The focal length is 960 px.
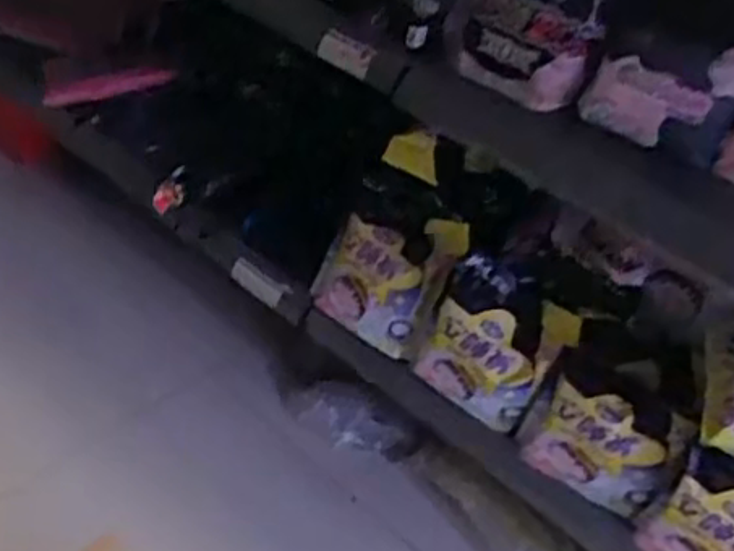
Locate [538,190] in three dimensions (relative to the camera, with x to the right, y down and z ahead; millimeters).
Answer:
(194, -99, 1246)

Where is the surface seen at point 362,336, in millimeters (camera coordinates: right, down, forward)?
(-14, 87, 1372)

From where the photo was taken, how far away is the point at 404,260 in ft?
4.398

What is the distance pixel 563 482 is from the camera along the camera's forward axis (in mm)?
1271

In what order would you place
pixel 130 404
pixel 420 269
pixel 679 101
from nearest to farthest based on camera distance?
pixel 679 101, pixel 420 269, pixel 130 404

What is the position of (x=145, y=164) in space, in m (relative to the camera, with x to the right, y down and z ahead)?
(-0.369, -0.184, 1.567)

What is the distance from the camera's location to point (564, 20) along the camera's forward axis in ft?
3.902

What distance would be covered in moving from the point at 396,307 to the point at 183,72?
552mm

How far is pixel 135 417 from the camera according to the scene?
1.491 m

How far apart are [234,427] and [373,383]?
223mm

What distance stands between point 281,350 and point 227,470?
8.03 inches

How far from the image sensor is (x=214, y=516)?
4.445ft

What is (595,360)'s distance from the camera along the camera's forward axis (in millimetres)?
1232

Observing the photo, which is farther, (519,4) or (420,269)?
(420,269)

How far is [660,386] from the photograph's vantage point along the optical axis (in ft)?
4.006

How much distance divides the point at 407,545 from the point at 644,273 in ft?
1.604

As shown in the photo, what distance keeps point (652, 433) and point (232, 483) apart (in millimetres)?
569

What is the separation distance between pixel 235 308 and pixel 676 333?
0.616 meters

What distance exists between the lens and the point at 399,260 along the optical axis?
1336 millimetres

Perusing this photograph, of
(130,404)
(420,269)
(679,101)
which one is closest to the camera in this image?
(679,101)

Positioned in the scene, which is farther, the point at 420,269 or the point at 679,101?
the point at 420,269

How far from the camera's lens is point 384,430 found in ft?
4.799
